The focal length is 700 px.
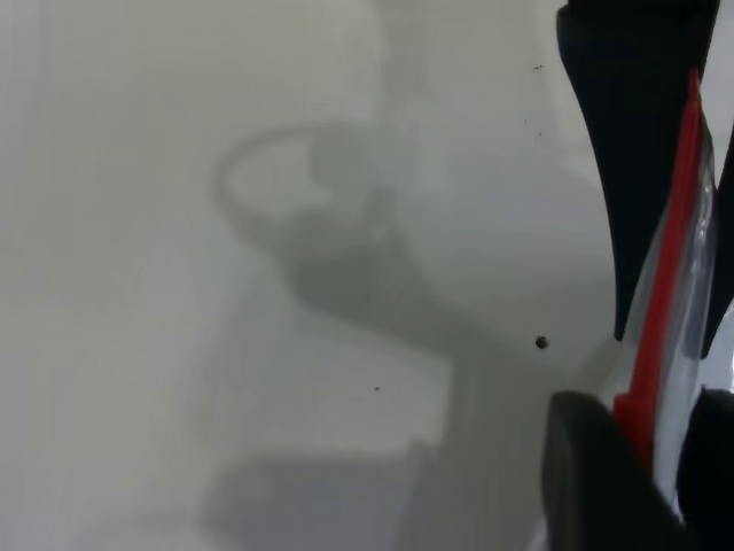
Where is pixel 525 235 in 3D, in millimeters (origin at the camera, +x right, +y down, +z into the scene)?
(57, -18, 265)

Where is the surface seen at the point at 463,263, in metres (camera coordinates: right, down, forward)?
(0.033, -0.008, 0.260)

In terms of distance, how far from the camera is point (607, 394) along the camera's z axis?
0.813 ft

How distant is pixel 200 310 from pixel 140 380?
31 millimetres

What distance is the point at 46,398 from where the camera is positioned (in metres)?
0.234

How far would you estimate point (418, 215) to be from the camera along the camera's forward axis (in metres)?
0.265

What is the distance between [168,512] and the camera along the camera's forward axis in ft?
0.738

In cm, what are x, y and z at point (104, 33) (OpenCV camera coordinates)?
(-10.7, -9.9, 28.1)

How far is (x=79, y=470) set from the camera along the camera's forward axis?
227 mm

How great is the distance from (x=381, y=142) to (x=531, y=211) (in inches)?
2.51

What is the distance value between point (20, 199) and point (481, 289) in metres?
0.171

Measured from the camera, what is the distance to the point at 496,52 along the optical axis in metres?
0.292

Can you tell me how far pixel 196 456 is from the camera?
0.231 metres

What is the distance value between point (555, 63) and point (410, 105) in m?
0.065

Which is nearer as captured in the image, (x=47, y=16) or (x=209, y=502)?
(x=209, y=502)

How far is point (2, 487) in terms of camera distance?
22.5 centimetres

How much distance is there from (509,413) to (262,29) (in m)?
0.180

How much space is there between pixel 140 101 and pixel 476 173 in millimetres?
132

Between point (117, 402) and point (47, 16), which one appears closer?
point (117, 402)

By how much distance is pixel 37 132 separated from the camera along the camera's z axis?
0.872 ft

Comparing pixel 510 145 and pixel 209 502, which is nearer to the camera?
pixel 209 502
